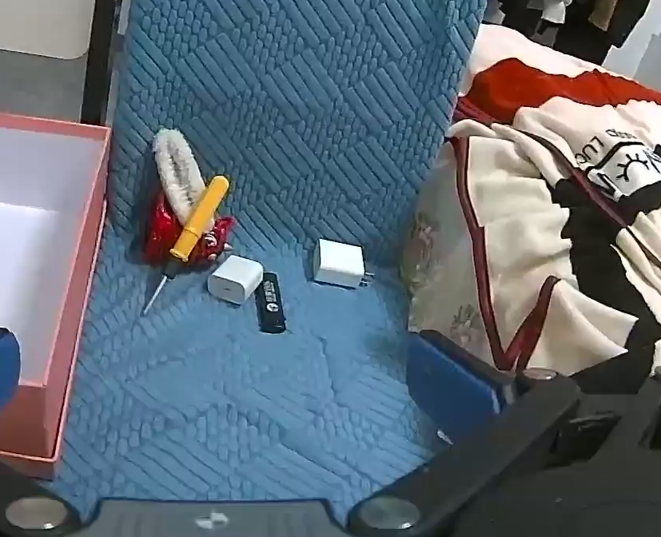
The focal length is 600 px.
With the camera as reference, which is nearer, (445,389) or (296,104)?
(445,389)

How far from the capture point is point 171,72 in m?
0.564

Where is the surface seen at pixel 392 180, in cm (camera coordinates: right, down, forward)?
(7.3, -9.9, 68.3)

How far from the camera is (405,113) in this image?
63.9cm

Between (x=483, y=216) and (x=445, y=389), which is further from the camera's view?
(x=483, y=216)

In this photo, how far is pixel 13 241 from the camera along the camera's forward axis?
0.573 meters

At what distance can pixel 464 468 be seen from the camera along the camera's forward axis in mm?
77

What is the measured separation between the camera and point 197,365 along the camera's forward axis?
53.5 cm

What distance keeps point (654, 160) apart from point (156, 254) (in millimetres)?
594

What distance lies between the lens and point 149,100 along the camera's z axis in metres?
0.574

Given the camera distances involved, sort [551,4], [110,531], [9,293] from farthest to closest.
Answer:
[551,4]
[9,293]
[110,531]

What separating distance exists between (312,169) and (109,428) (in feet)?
1.163

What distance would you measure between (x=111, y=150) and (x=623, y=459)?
0.603 metres

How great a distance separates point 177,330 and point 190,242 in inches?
3.46

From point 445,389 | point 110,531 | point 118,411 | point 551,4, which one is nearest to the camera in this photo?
point 110,531

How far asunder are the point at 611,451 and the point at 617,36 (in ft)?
6.236

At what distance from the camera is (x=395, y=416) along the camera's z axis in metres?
0.566

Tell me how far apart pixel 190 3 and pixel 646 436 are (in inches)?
21.85

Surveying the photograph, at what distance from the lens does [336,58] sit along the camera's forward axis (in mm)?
590

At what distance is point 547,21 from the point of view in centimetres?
159.0

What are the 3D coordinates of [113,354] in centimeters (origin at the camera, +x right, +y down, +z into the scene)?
(-19.2, 8.0, 51.2)

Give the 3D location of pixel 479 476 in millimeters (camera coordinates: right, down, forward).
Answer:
(20, 27, 75)

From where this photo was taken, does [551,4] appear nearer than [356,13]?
No
